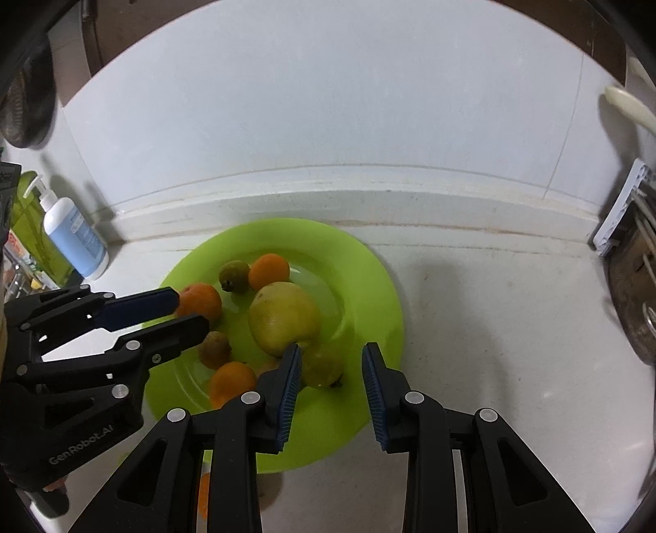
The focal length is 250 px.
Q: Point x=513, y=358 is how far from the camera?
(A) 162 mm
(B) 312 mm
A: (A) 162 mm
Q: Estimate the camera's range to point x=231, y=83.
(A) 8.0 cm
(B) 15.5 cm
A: (B) 15.5 cm
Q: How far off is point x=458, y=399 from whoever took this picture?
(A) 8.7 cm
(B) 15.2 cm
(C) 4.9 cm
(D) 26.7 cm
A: (B) 15.2 cm
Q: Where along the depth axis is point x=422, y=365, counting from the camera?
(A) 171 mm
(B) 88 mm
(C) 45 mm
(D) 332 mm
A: (A) 171 mm
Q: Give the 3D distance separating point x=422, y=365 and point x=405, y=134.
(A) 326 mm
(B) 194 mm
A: (B) 194 mm
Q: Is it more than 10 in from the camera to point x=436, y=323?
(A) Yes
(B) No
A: (B) No
